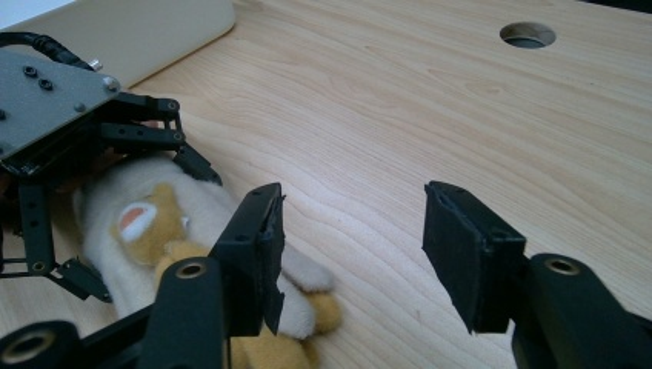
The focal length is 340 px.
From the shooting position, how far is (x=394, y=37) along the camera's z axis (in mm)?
356

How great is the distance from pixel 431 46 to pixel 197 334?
13.89 inches

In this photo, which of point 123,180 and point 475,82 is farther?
point 475,82

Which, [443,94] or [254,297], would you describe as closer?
[254,297]

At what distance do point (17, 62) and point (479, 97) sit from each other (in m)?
0.307

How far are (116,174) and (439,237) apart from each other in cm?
21.2

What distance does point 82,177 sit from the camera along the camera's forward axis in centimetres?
22.1

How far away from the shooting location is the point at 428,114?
0.279 m

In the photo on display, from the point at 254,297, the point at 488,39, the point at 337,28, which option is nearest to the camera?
the point at 254,297

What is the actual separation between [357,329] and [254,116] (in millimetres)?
205

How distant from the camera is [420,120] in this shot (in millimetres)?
276

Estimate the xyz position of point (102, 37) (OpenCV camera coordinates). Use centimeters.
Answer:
(-20.9, -13.8, 31.1)

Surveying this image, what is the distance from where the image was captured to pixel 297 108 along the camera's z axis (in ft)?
0.997

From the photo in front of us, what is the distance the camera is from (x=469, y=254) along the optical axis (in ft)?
0.248

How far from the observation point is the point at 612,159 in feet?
0.758

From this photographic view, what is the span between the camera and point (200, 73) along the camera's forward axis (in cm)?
36.1

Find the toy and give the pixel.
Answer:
(146, 223)

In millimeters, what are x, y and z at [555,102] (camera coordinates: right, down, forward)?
(188, -67, 271)
